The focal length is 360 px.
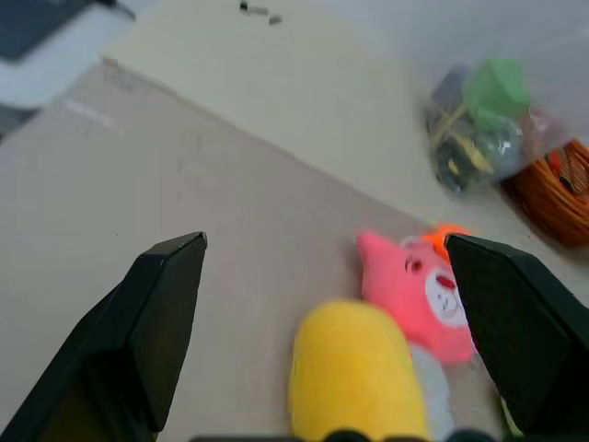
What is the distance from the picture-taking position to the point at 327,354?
172mm

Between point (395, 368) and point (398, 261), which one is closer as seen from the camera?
point (395, 368)

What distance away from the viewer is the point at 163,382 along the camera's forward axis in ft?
0.230

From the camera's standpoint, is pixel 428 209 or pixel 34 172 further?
pixel 428 209

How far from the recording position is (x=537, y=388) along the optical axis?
2.59 inches

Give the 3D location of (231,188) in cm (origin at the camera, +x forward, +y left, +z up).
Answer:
(26.1, 4.5, 2.5)

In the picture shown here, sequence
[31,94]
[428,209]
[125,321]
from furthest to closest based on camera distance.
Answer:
[428,209] > [31,94] > [125,321]

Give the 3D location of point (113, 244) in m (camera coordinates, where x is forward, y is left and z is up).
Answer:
(0.193, 0.097, -0.012)

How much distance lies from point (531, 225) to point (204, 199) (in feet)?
1.550

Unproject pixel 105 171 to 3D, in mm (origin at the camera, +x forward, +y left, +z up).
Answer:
(216, 114, 31)

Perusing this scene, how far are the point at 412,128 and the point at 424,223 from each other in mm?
180

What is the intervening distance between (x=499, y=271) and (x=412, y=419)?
0.109m

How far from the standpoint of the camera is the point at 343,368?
0.165 m

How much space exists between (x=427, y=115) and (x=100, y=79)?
42.3 cm

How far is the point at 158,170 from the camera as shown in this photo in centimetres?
23.8

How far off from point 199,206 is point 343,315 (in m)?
0.117

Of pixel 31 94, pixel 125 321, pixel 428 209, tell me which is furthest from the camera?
pixel 428 209

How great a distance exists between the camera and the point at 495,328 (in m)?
0.079

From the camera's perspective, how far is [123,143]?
0.236m

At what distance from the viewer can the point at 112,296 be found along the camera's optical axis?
67 millimetres

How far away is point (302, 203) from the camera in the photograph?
0.956ft

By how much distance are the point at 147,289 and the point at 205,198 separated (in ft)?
0.597

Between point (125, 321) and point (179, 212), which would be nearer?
point (125, 321)
